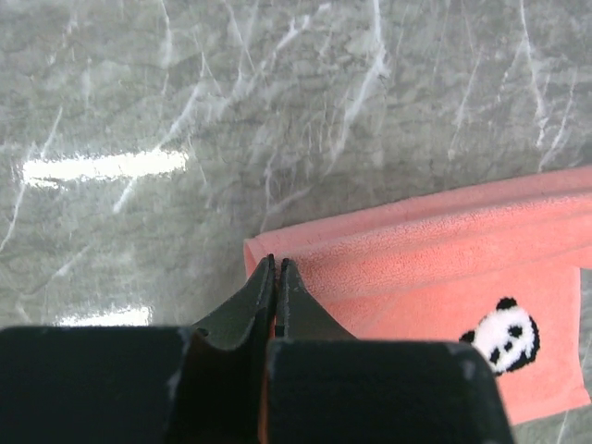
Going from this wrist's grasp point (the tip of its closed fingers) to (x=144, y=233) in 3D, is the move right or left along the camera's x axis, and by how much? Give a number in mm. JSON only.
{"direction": "left", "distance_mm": 76}

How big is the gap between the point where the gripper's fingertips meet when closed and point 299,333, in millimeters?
73

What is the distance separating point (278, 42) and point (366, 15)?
0.189 feet

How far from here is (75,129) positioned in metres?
0.184

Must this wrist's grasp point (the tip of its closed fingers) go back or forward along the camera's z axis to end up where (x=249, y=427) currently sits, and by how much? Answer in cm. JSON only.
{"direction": "back", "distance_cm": 7.6}

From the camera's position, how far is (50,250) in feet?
0.614

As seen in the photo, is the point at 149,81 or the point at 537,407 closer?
the point at 149,81

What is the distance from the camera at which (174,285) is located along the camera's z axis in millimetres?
205

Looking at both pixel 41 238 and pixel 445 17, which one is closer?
pixel 41 238

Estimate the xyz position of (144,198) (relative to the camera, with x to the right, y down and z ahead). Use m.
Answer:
(-0.081, -0.014, 0.196)

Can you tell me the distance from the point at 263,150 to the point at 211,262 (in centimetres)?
7.1

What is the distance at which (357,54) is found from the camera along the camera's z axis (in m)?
0.217

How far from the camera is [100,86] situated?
0.605ft

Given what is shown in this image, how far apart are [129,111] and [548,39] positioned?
28.0 cm

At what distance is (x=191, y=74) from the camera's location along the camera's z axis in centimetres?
19.5

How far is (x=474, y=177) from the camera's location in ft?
0.812

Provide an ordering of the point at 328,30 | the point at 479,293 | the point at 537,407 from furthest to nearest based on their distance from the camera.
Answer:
the point at 537,407 > the point at 479,293 > the point at 328,30

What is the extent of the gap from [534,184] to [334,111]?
148mm

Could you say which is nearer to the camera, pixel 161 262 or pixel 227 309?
pixel 227 309

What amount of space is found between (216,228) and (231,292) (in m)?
0.039

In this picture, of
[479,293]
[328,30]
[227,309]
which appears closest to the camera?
[227,309]

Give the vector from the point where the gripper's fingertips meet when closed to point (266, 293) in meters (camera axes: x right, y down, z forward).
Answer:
(-0.002, 0.002, -0.045)

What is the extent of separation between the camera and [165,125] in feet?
0.638

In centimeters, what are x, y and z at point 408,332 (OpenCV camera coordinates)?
(7.5, 7.2, 24.0)

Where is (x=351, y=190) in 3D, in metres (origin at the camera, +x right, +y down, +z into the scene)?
(0.035, -0.021, 0.226)

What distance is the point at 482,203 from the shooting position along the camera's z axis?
226 millimetres

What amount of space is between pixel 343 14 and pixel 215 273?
0.170m
